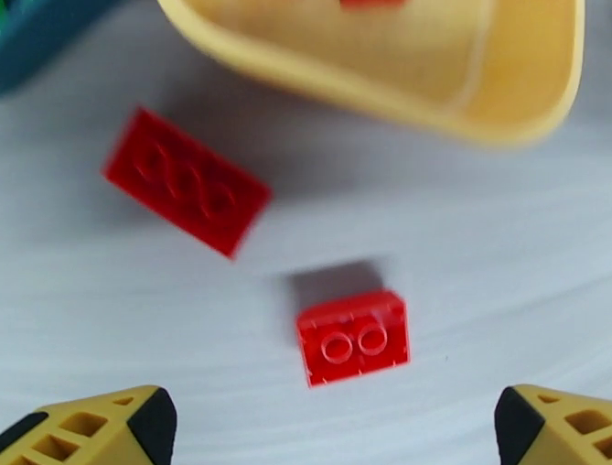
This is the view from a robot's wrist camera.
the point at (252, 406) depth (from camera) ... 0.180 m
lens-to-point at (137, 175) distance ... 0.137 m
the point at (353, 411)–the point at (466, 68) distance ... 0.187 m
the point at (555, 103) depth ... 0.113 m
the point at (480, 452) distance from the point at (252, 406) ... 0.163 m
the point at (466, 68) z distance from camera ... 0.166 m
